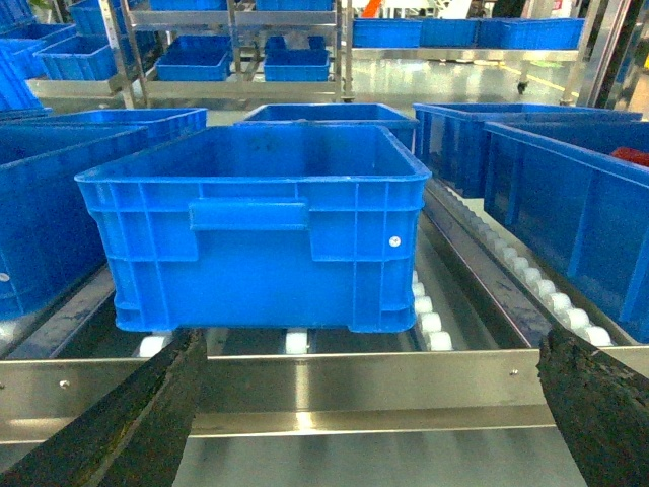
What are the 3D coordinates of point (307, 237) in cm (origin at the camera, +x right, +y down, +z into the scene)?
(-2.2, -1.3, 37.3)

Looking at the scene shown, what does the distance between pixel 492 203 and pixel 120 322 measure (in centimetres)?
66.3

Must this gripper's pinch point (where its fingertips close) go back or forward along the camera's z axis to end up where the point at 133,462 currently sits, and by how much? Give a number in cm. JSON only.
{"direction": "back", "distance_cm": 3.0}

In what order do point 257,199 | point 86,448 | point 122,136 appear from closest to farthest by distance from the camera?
point 86,448 < point 257,199 < point 122,136

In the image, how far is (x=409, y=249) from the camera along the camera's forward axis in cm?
38.4

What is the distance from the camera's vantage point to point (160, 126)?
2.710ft

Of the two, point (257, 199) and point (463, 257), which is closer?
point (257, 199)

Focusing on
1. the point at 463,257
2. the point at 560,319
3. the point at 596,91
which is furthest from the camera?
the point at 596,91

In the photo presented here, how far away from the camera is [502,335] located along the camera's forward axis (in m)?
0.431

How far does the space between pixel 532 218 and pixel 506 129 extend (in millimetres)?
164

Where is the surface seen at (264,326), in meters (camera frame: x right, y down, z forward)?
(-0.070, 0.077, 0.420)

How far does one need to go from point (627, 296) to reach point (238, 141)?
63.9 cm

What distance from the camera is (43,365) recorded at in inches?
14.06

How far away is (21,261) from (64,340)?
0.404 feet

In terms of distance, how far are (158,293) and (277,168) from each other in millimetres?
430

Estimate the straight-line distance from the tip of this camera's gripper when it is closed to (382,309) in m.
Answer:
0.306

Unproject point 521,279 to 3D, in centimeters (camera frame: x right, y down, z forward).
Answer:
(26.6, 3.9, 56.7)

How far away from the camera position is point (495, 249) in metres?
0.650

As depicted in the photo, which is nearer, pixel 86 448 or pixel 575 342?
pixel 86 448

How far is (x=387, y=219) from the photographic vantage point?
1.204ft

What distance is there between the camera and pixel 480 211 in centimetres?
89.2

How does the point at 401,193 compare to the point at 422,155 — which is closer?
the point at 401,193

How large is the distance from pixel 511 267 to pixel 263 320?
1.262 feet

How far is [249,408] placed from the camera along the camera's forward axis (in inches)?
15.20

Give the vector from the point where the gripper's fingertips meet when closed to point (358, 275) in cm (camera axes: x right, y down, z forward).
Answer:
(1.6, 0.0, 28.9)

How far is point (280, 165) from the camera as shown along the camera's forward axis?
0.774 meters

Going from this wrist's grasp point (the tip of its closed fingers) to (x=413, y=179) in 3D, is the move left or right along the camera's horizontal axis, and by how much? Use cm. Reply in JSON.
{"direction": "right", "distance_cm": 6.0}
